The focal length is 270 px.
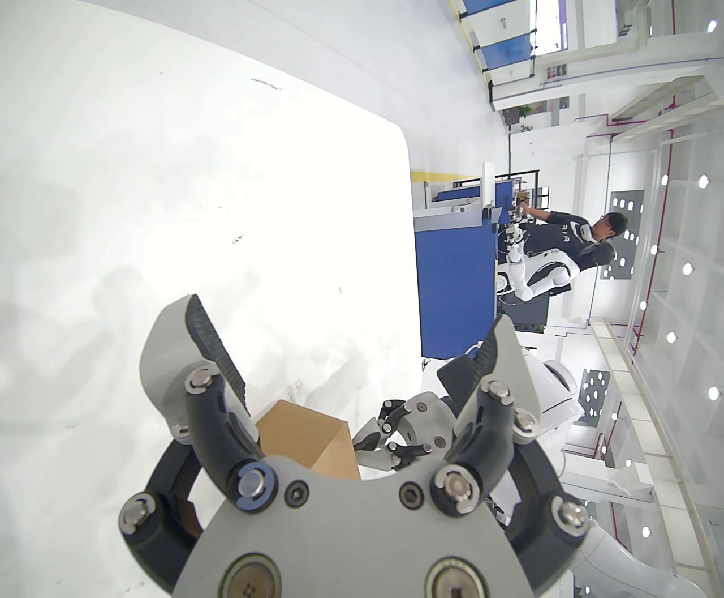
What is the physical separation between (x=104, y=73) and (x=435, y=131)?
11.011 feet

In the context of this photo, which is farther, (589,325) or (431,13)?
(589,325)

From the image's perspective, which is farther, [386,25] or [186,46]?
[386,25]

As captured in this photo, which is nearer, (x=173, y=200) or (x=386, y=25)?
(x=173, y=200)

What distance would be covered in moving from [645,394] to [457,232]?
740.1cm

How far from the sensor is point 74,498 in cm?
13.9

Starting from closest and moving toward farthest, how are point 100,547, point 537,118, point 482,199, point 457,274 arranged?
point 100,547
point 457,274
point 482,199
point 537,118

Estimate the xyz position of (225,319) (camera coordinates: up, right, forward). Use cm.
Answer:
(-1.0, -10.4, 22.0)

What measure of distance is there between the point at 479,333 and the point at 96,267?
120.4cm

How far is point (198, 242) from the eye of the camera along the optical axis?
19.7 centimetres

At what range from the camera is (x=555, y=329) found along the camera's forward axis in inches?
245.85

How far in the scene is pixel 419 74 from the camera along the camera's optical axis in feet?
7.861

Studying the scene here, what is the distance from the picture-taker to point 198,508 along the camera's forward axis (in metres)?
0.205

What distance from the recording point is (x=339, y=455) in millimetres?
230

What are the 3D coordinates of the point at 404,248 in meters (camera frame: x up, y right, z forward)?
(0.113, 0.102, 0.534)

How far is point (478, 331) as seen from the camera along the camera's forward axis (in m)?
1.128

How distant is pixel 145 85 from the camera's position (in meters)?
0.159

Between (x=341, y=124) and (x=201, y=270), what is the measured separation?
0.878 ft

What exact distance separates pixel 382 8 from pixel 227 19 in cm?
155.1

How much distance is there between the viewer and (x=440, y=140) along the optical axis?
2970mm

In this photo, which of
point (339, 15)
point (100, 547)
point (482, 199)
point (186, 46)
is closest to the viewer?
point (100, 547)

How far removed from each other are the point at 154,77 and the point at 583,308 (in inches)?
319.20

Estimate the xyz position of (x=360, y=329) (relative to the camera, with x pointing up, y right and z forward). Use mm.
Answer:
(-35, 12, 409)
